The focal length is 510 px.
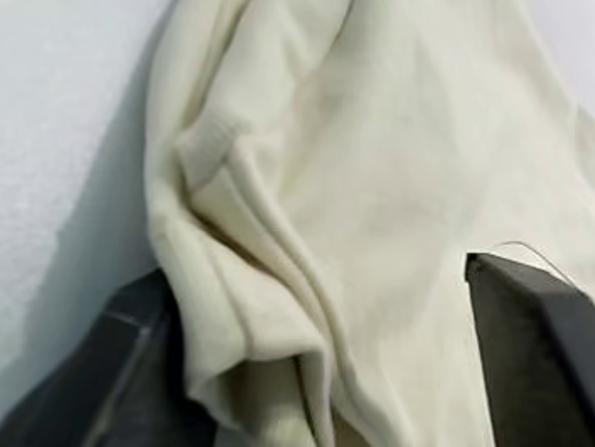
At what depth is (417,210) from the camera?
13.0 centimetres

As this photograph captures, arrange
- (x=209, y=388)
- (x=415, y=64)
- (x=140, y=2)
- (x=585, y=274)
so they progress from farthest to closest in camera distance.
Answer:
(x=585, y=274) → (x=415, y=64) → (x=140, y=2) → (x=209, y=388)

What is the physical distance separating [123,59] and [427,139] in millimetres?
79

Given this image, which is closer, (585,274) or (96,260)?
(96,260)

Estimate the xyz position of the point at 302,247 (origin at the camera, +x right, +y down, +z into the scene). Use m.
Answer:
(0.001, 0.004, 0.081)

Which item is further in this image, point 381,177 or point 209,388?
point 381,177

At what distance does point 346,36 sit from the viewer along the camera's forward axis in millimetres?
127

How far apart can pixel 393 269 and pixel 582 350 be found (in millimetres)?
58

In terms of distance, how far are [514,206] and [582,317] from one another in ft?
0.415

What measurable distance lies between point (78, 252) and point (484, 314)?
0.066 m

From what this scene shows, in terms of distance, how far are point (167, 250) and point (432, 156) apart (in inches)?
3.55

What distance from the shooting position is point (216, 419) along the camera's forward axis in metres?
0.079

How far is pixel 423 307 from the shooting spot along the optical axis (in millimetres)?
120

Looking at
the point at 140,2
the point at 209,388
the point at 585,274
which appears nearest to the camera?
the point at 209,388

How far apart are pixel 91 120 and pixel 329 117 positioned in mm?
49

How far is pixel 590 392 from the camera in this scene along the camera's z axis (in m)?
0.056

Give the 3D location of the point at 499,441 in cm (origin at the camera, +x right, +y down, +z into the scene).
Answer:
(3.2, 3.5, 7.8)

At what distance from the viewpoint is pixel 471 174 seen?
0.515ft

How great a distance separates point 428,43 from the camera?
152mm

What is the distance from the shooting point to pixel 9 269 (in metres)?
0.079

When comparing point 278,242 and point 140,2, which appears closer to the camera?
point 278,242

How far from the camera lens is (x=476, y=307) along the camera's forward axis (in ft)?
0.283

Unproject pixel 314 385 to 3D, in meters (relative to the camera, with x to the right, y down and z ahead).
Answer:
(0.003, 0.026, 0.080)
